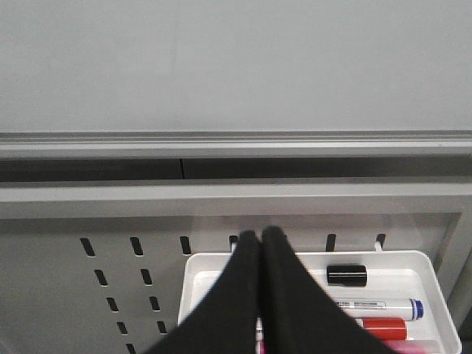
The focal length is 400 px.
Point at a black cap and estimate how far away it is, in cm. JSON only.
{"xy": [348, 274], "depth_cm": 33.3}
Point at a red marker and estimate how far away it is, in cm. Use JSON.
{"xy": [378, 328], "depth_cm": 30.5}
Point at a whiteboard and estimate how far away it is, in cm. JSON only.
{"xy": [243, 46], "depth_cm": 23.3}
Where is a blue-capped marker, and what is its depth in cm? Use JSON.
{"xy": [383, 306], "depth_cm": 31.9}
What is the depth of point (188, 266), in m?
0.334
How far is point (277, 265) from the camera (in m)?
0.090
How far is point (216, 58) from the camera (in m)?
0.238
